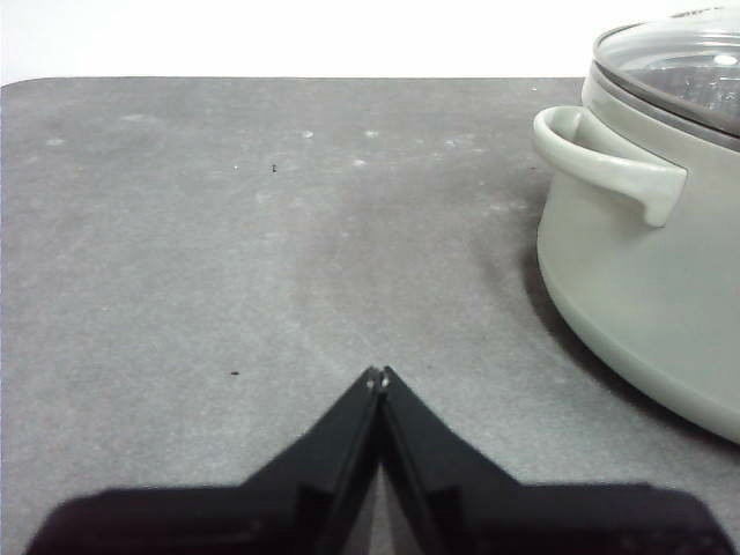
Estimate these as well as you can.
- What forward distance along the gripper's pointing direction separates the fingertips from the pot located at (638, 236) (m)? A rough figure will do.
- Roughly 0.10 meters ahead of the tips.
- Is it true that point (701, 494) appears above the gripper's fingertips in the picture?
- No.
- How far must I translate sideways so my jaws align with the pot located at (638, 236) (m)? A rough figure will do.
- I'd say 0.11 meters to the right.
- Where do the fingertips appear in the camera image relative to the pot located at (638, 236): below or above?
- In the camera image, the fingertips are below the pot located at (638, 236).
